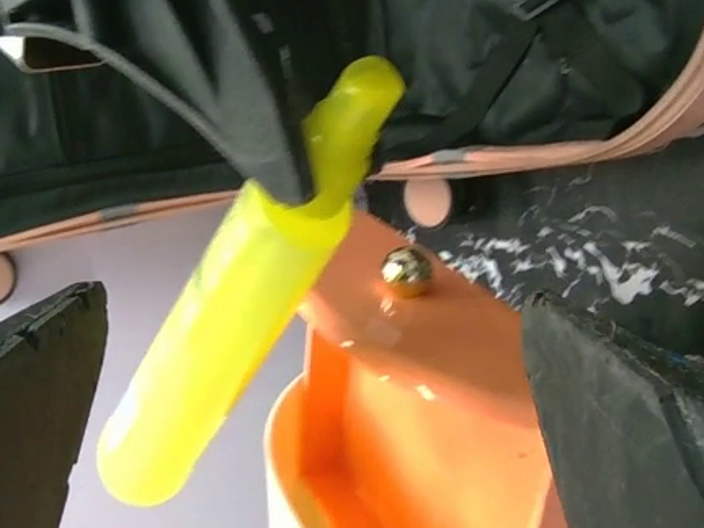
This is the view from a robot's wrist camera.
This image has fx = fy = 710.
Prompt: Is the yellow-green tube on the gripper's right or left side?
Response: left

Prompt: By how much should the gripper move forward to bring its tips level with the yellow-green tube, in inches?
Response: 1.3

